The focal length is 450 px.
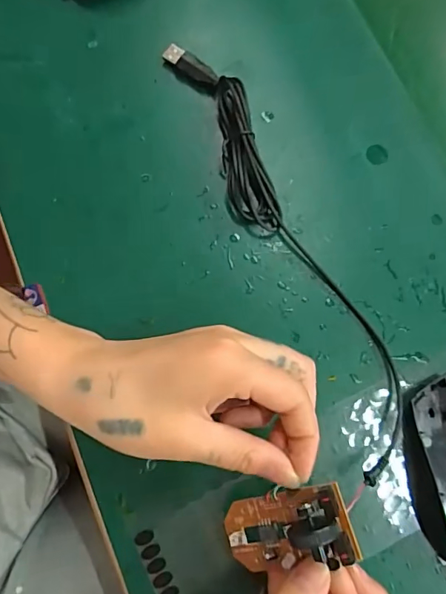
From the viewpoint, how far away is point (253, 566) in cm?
23.9

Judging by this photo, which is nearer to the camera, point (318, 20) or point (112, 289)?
point (112, 289)

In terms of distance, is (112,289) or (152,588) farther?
(112,289)

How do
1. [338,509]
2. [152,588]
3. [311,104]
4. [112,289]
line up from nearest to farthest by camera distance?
[338,509] < [152,588] < [112,289] < [311,104]

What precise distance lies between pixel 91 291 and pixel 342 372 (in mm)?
169

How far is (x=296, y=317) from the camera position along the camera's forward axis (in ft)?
0.957

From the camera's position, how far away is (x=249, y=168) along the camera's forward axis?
0.994 feet

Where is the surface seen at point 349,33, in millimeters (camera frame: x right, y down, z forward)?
(95, -198, 341)

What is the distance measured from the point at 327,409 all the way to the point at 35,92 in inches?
11.75

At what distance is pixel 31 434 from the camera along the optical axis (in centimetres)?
36.1

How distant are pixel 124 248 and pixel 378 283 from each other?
0.168 meters

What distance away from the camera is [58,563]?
1.115 ft

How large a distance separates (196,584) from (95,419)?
0.399 feet

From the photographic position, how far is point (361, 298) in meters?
0.293

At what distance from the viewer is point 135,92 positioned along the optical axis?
1.075ft

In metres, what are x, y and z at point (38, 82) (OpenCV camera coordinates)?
(-0.134, -0.156, 0.329)

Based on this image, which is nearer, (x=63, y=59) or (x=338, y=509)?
(x=338, y=509)

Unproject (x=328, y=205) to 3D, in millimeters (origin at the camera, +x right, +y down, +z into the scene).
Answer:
(72, -62, 307)

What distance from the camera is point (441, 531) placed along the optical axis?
0.262 meters

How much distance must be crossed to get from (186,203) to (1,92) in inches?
6.28

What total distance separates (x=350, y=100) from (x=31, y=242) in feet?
0.809

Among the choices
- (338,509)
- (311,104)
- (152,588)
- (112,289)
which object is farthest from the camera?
(311,104)

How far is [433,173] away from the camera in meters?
0.318
